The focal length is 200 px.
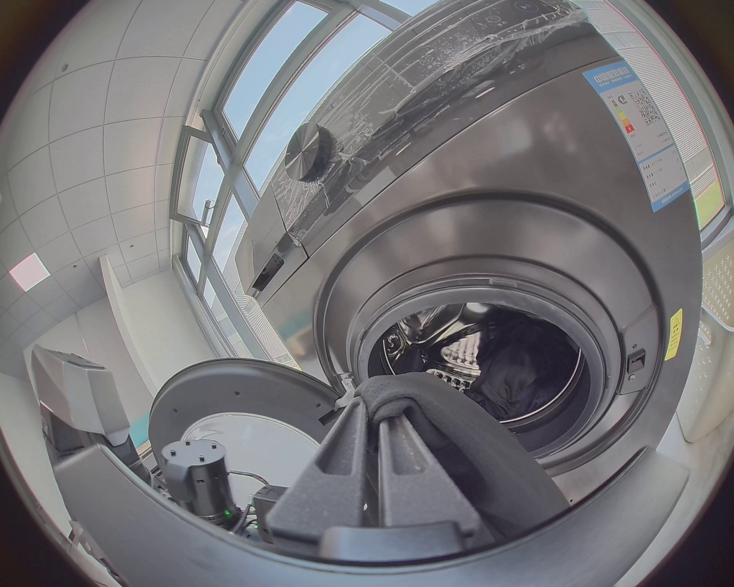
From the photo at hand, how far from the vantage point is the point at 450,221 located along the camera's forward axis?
14.5 centimetres

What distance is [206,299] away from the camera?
3002mm

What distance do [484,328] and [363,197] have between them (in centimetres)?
43.1

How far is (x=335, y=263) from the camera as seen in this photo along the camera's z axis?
8.54 inches

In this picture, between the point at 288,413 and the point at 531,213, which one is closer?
the point at 531,213

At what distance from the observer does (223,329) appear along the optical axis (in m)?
2.920

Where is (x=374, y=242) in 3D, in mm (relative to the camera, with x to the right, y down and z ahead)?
(6, -49, 187)

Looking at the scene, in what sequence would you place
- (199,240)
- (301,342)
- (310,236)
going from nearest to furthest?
(310,236) < (301,342) < (199,240)

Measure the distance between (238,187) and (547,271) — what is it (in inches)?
72.07

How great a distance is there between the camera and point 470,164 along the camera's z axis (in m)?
0.115

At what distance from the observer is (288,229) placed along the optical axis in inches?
8.53

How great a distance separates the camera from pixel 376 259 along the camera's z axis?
0.196 m

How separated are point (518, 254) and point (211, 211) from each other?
260.5 cm

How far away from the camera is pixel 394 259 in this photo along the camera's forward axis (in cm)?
18.7

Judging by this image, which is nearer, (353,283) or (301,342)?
(353,283)

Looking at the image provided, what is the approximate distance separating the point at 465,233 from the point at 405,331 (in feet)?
1.545

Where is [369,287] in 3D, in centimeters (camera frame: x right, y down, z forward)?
(0.2, -0.6, 21.7)

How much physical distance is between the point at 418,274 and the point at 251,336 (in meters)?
2.625

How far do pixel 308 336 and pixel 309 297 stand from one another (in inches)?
3.22

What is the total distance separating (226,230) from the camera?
1784 millimetres

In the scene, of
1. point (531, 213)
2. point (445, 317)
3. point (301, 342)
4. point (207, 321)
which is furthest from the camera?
point (207, 321)

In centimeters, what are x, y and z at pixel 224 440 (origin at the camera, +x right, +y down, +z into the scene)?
(-22.6, 23.3, 22.3)

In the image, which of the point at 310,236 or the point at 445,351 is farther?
the point at 445,351
